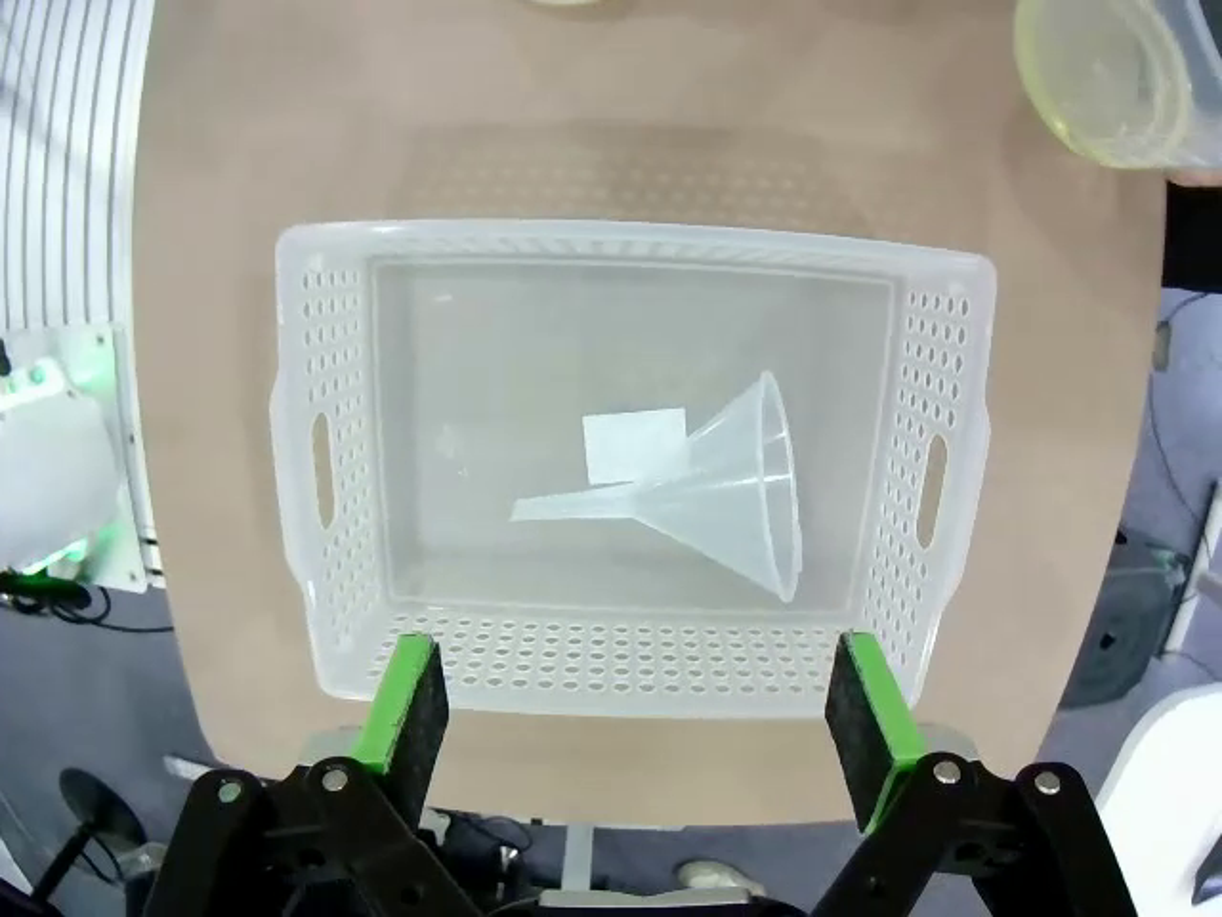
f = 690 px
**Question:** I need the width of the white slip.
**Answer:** approximately 3.3 cm

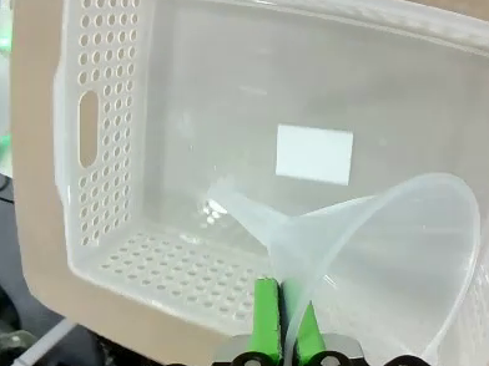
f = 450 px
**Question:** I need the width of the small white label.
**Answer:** approximately 3.6 cm

